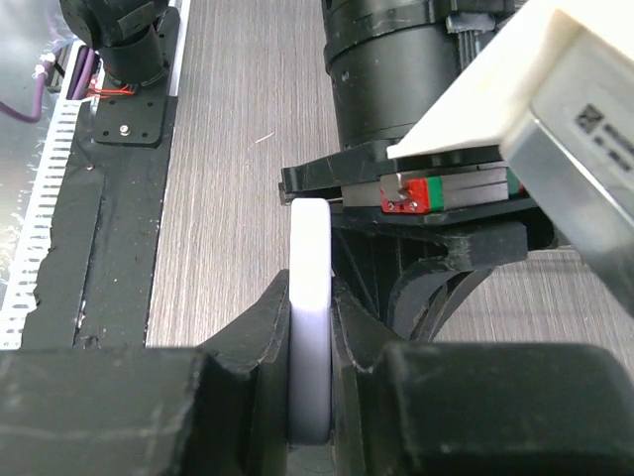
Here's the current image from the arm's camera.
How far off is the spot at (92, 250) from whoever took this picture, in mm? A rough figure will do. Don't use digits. three hundred seventy millimetres
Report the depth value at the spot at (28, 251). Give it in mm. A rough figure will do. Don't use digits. three hundred sixty-three millimetres
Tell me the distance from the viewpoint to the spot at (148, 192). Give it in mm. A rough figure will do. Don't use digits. three hundred ninety-six millimetres
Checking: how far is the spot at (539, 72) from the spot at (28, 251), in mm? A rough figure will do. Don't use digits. four hundred thirty-four millimetres
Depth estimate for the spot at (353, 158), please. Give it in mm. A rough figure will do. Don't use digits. one hundred nine millimetres
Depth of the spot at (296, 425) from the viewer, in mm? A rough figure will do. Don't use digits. one hundred millimetres
